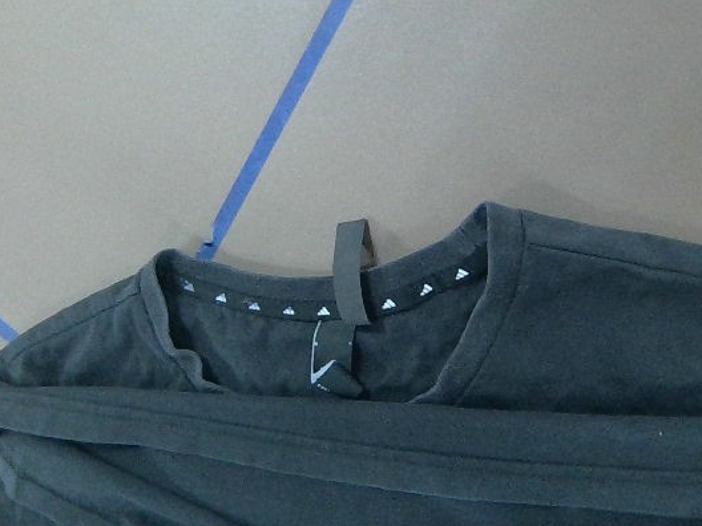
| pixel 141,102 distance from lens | 0.35 m |
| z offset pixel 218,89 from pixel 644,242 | 0.07 m |
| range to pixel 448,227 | 0.30 m |
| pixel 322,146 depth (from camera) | 0.32 m |
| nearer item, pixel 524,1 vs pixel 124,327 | pixel 524,1 |
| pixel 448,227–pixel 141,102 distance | 0.19 m |
